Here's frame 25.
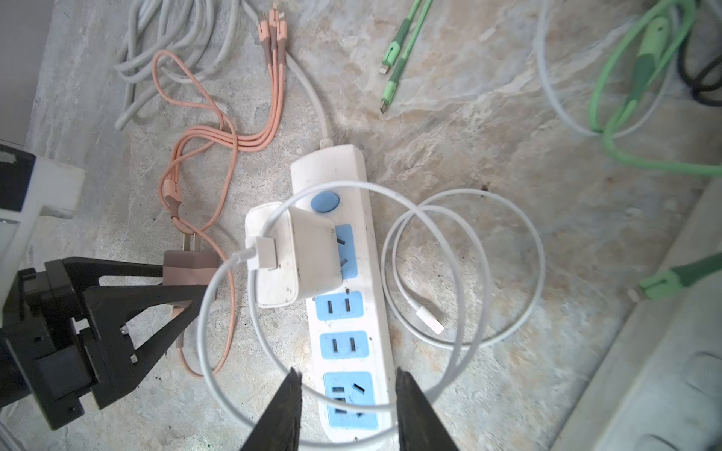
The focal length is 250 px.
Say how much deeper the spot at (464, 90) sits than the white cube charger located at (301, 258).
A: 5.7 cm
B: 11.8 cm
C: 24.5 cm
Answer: A
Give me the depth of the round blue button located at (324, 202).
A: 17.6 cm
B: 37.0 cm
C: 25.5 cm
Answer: A
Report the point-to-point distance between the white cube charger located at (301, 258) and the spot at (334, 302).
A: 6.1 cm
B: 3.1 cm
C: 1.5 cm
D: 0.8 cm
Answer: A
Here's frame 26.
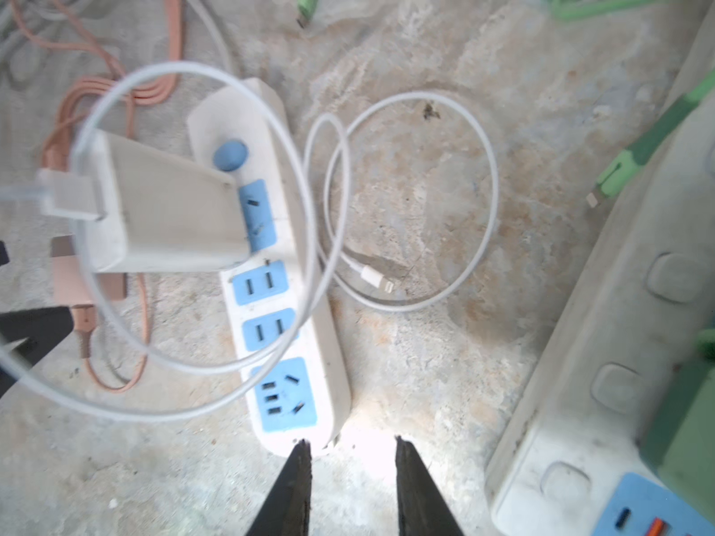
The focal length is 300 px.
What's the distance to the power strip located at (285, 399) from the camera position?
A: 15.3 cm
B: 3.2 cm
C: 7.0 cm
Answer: A
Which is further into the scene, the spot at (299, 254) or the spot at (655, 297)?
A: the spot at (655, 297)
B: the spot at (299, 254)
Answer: B
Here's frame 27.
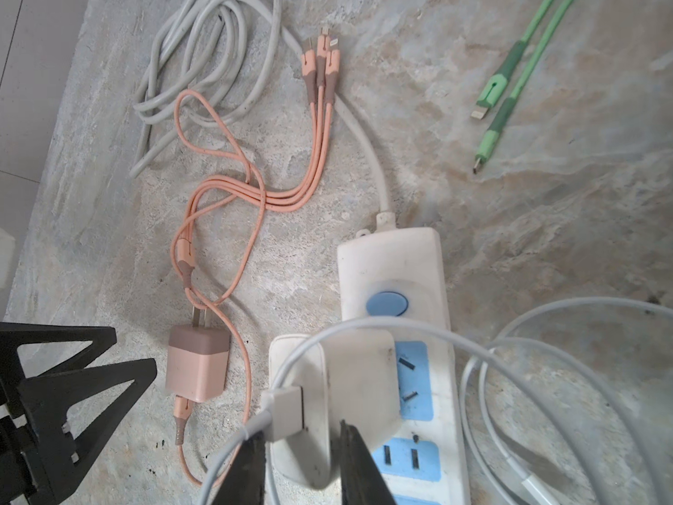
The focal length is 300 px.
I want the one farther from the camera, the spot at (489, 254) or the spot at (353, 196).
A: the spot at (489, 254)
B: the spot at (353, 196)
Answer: B
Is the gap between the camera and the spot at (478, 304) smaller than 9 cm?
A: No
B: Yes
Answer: A
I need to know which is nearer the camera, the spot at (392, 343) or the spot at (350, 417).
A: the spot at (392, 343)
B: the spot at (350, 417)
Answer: B
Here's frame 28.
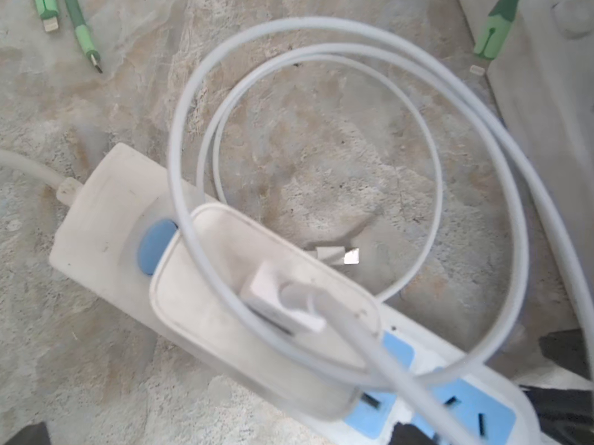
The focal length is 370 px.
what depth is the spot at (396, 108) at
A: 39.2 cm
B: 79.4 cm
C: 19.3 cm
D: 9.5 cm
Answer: C
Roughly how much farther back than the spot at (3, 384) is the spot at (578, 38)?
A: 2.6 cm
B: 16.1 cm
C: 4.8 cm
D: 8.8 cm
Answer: C
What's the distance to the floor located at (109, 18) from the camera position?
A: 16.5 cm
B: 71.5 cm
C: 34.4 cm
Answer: A
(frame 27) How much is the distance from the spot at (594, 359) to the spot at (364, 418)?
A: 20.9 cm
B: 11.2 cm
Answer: B
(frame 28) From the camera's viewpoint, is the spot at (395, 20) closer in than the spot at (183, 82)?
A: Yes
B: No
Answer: B
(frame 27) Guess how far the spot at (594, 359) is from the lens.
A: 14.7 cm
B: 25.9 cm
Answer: A
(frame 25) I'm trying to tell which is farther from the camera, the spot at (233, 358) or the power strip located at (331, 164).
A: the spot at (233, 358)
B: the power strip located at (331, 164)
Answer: A
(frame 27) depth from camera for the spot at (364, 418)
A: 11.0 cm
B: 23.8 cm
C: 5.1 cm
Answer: A
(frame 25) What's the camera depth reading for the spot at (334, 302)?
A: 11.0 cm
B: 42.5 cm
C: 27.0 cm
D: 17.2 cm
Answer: D
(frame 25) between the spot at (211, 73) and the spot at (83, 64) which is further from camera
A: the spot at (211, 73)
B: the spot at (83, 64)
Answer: B
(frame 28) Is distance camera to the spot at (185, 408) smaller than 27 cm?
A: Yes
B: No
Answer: A
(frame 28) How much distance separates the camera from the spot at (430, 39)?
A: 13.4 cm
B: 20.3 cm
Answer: B
